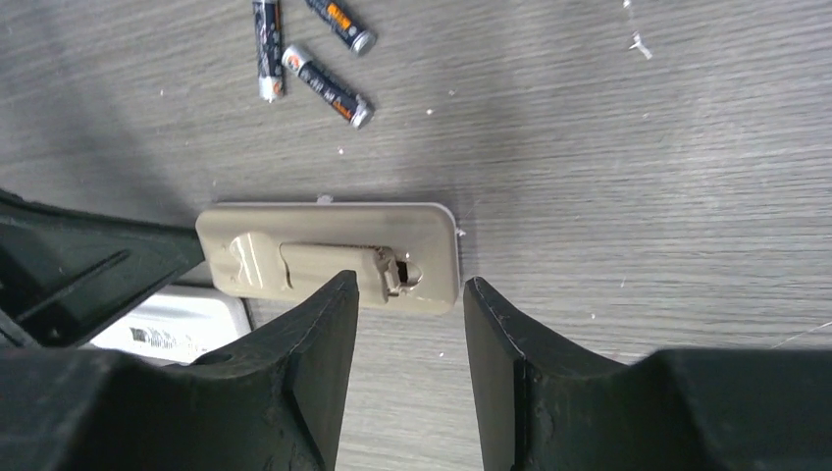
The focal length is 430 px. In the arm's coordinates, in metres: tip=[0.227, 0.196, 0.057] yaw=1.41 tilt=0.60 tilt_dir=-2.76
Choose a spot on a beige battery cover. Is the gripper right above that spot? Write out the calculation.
Beige battery cover: pixel (279, 247)
Going straight down, the gripper lands at: (434, 253)
Gap right in the picture ~ -0.073 m
Gap up in the picture ~ -0.006 m
Picture right, in the arm's axes = (cos(yaw), sin(yaw)) = (cos(1.41), sin(1.41)) = (0.160, 0.987)
Picture up, in the arm's axes = (-sin(yaw), cos(yaw)) = (-0.987, 0.160)
Move = gap right * picture right + gap up * picture up = -0.073 * (0.160, 0.987) + (-0.006) * (-0.987, 0.160) = (-0.006, -0.073) m
Target = tip + move = (0.227, 0.196) + (-0.006, -0.073) = (0.221, 0.123) m
Distance to move = sqrt((-0.006)**2 + (-0.073)**2) = 0.073 m
Lined up (within 0.02 m)? 0.073 >= 0.02, so no
